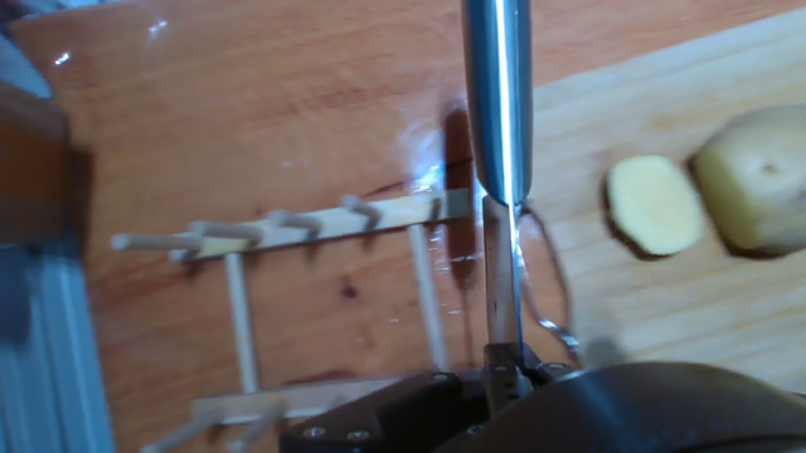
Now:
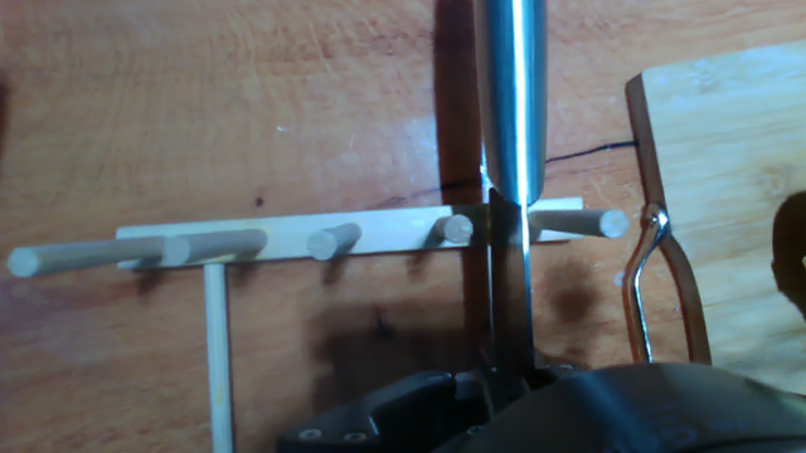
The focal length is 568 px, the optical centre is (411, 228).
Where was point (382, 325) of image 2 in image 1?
[349, 286]
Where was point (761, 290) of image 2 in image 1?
[597, 238]
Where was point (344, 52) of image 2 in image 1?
[304, 108]
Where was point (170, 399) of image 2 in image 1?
[212, 348]
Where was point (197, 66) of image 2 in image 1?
[210, 127]
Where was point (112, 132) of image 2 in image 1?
[160, 176]
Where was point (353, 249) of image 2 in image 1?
[319, 236]
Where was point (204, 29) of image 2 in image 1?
[213, 102]
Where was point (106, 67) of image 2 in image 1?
[153, 134]
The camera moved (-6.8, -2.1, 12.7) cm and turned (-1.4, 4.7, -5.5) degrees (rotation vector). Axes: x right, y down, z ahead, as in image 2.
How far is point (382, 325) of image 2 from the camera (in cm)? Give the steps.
In image 1: (349, 286)
Lens distortion: small
Without the rotation = (349, 286) rotated by (1.4, -4.7, 5.5) degrees = (297, 264)
Disparity in x = 297 - 382 = -85 px
Pixels from centre = 297 - 411 = -114 px
Depth = (focal length · move right - pixels from centre · move ahead) / disparity = (568 · (-6.8) - (-114) · 12.7) / (-85) = (-3862.4 - (-1447.8)) / (-85) = -2414.6 / (-85) = 28.4 cm
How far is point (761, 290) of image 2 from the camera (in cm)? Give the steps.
In image 1: (597, 238)
Lens distortion: small
Without the rotation = (597, 238) rotated by (1.4, -4.7, 5.5) degrees = (546, 239)
Disparity in x = 546 - 761 = -215 px
Pixels from centre = 546 - 411 = 135 px
Depth = (focal length · move right - pixels from centre · move ahead) / disparity = (568 · (-6.8) - 135 · 12.7) / (-215) = (-3862.4 - 1714.5) / (-215) = -5576.9 / (-215) = 25.9 cm
